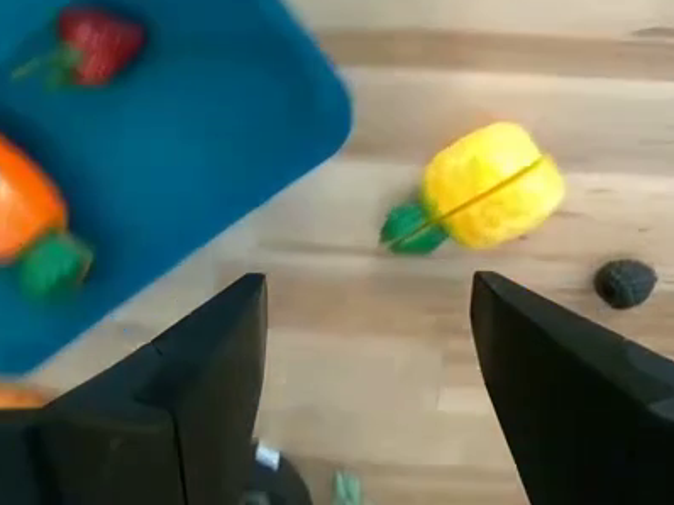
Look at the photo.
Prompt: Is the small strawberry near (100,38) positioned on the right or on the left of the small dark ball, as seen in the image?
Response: left

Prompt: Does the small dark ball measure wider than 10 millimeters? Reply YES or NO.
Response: YES

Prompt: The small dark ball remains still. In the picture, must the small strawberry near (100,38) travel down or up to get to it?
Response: down

